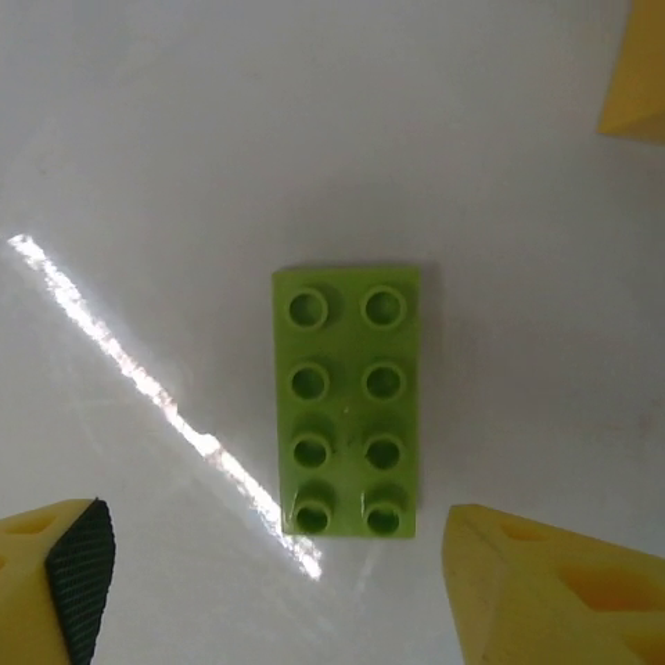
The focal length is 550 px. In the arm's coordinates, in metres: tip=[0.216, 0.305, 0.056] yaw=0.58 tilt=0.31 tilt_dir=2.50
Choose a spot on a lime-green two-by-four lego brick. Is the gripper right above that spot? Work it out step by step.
Lime-green two-by-four lego brick: at (347, 403)
Going straight down, the gripper lands at: (290, 457)
Gap right in the picture ≈ 0.013 m
Gap up in the picture ≈ 0.012 m
Picture right, in the arm's axes = (cos(yaw), sin(yaw)) = (cos(0.58), sin(0.58)) = (0.836, 0.548)
Picture up, in the arm's axes = (-sin(yaw), cos(yaw)) = (-0.548, 0.836)
Move = gap right × picture right + gap up × picture up = 0.013 × (0.836, 0.548) + 0.012 × (-0.548, 0.836) = (0.004, 0.017) m
Target = tip + move = (0.216, 0.305) + (0.004, 0.017) = (0.220, 0.322) m
Length of the move = √(0.004² + 0.017²) = 0.017 m
Lined up (within 0.02 m)? 0.017 < 0.02, so yes
